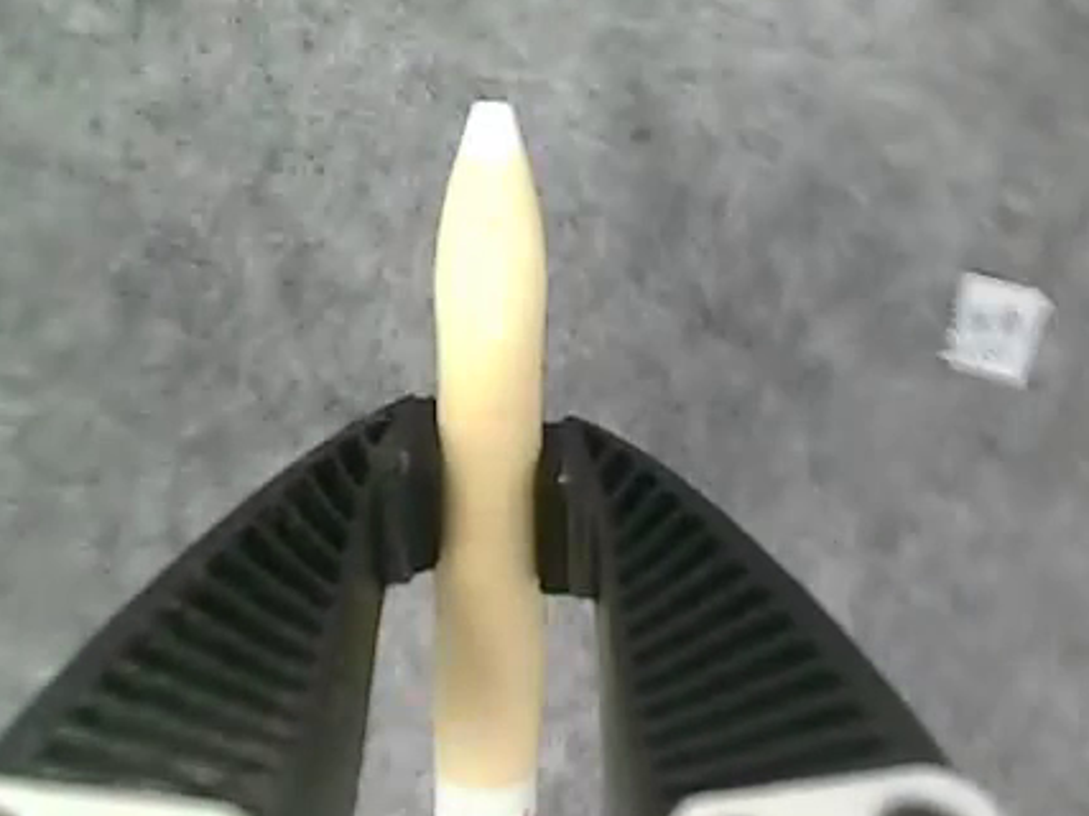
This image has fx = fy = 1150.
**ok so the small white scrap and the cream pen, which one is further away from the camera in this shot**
The small white scrap.

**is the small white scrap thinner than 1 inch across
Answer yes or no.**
Yes.

